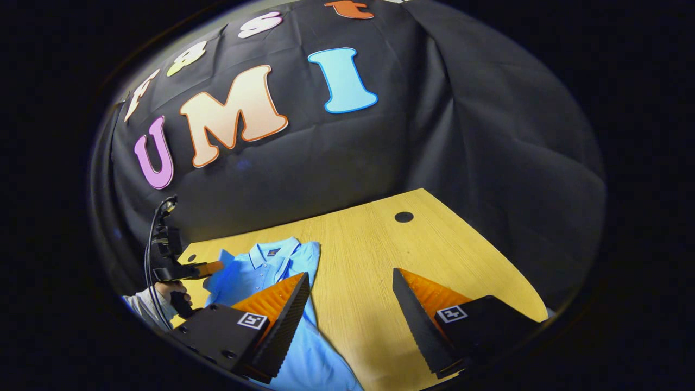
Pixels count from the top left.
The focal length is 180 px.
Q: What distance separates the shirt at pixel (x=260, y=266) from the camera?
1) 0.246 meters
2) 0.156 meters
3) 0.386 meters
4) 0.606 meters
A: 3
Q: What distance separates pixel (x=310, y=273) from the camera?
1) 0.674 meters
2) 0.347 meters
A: 2
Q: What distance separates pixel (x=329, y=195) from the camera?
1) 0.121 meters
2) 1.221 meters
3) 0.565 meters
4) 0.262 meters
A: 3
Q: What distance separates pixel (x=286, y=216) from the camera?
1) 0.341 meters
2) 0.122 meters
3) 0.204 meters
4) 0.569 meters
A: 4
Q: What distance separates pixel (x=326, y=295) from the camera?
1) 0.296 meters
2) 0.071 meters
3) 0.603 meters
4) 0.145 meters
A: 1
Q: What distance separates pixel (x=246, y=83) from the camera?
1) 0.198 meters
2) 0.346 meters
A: 2
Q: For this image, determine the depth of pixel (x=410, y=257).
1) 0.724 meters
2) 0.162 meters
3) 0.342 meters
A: 3
